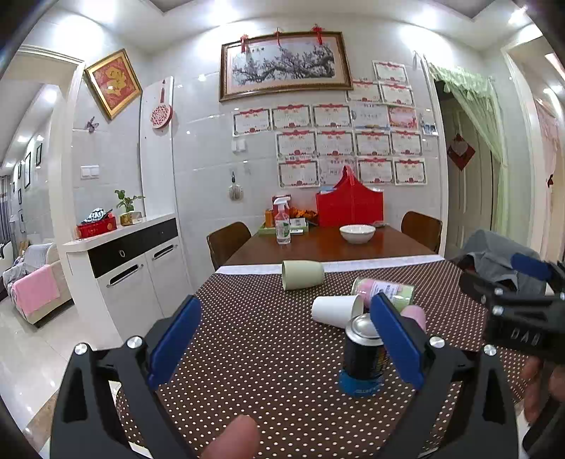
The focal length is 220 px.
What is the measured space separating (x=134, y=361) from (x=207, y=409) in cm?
26.5

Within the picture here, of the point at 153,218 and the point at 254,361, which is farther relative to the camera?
the point at 153,218

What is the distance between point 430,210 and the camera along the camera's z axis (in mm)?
1398

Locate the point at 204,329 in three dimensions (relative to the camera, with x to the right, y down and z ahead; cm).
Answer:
(-17.1, 19.9, 41.3)

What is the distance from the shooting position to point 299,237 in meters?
1.12

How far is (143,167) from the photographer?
149.3cm

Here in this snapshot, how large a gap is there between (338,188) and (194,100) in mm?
1294

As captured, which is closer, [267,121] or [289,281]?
[289,281]

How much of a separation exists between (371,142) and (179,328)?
1576 mm

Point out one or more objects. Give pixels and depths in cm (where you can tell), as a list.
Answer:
- white cabinet (130, 261): 104.5 cm
- white bowl (356, 233)

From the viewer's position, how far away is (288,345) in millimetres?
365

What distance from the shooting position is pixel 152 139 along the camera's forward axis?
1.43m

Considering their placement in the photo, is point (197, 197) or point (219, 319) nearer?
point (219, 319)

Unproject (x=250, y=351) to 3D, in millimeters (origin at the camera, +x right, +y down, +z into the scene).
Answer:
(-60, 208, 350)

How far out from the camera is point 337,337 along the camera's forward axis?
1.221ft

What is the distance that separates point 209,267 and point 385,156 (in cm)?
158.7

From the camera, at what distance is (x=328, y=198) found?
1272mm

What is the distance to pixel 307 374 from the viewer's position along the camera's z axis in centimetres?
29.1
